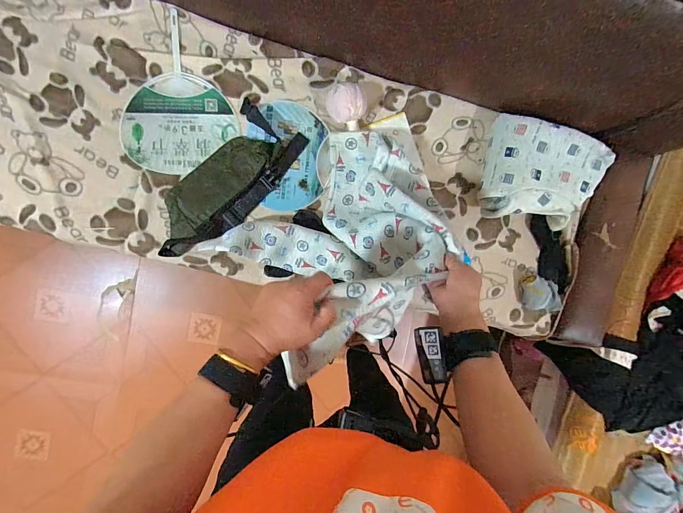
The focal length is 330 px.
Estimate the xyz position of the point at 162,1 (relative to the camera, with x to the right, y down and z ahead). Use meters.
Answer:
(-0.361, -0.512, 0.672)

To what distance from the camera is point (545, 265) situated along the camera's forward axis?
78.7cm

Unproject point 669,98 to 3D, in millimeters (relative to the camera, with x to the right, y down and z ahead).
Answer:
(625, -301, 638)

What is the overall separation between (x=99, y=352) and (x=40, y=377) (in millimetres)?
201

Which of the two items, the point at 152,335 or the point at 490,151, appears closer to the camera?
the point at 490,151

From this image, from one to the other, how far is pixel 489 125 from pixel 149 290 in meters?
1.153

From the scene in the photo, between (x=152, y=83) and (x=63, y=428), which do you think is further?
(x=63, y=428)

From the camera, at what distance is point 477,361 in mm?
407

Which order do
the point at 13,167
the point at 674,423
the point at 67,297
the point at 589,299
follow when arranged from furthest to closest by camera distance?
the point at 67,297
the point at 674,423
the point at 589,299
the point at 13,167

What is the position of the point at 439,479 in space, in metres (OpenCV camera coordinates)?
(0.080, 0.182, 0.274)

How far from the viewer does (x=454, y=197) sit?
77.6 centimetres

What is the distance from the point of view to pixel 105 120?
67.7 centimetres

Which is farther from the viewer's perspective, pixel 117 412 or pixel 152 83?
pixel 117 412

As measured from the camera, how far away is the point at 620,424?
87.5cm

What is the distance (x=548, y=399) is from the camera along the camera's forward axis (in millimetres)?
949

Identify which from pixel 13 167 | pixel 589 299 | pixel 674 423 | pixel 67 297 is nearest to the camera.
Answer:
pixel 13 167

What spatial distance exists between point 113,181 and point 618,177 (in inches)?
44.48

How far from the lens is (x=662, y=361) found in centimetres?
84.6

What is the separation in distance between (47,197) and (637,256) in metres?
1.325

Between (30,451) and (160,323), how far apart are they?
600mm

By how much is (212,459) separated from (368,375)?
0.683 metres

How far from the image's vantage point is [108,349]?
44.94 inches

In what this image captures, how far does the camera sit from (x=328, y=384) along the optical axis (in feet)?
3.800
